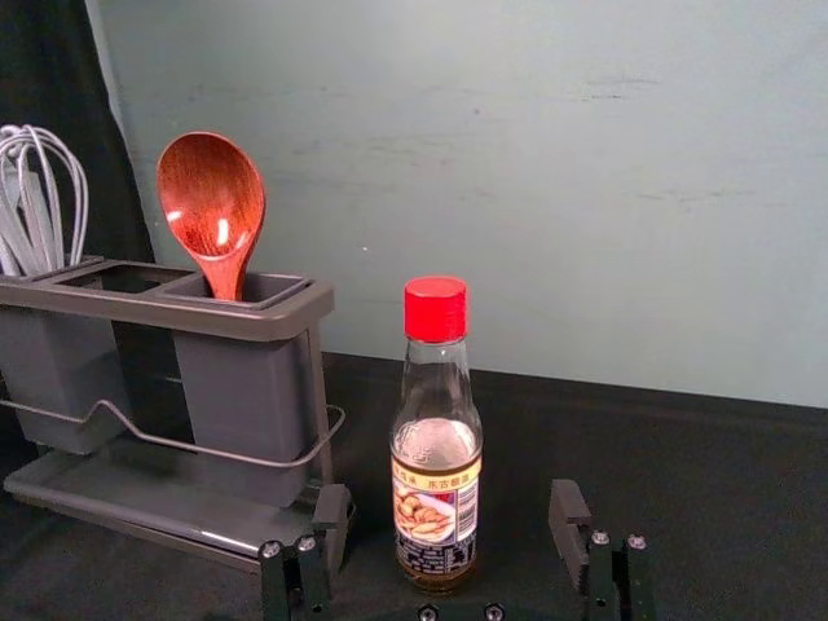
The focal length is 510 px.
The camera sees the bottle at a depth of 9.8 inches.
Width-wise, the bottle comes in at 1.7 inches.
